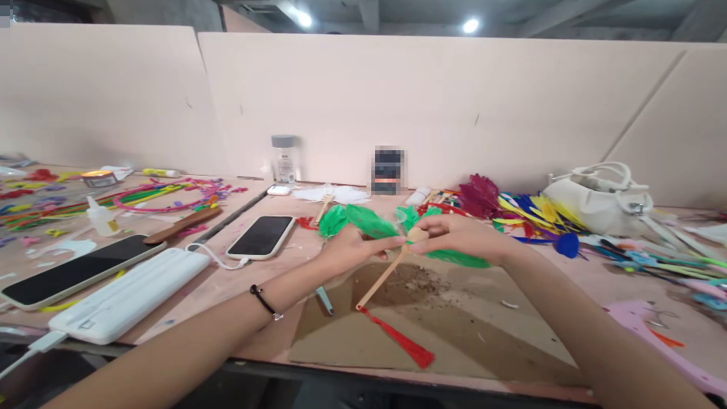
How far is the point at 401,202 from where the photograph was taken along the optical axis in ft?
2.159

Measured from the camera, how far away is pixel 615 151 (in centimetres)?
62.8

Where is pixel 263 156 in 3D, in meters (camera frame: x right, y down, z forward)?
(-0.309, -0.196, 0.739)

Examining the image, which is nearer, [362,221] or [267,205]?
[362,221]

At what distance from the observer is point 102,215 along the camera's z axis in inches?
17.66

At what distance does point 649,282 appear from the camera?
17.15 inches

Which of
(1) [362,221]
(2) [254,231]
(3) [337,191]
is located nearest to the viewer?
(1) [362,221]

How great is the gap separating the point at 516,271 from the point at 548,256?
282 mm

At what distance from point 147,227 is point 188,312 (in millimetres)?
315

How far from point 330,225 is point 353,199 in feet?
0.511

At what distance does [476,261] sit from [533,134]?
21.18 inches

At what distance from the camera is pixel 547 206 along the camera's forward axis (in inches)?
24.19

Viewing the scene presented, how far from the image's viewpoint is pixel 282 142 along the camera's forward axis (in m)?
0.636

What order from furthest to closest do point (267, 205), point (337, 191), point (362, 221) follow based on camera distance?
point (337, 191) > point (267, 205) > point (362, 221)

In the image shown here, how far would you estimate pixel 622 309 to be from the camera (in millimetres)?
338

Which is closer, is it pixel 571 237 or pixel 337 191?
pixel 571 237

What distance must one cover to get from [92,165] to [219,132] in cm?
49.1

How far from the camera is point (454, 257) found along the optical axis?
1.118 ft

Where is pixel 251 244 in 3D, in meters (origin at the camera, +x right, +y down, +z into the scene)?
(-0.197, 0.091, 0.440)

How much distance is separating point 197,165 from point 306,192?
0.420 metres

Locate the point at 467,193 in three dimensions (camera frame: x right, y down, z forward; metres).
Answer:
(0.288, -0.042, 0.687)

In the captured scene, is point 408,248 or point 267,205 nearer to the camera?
point 408,248

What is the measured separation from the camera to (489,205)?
620mm
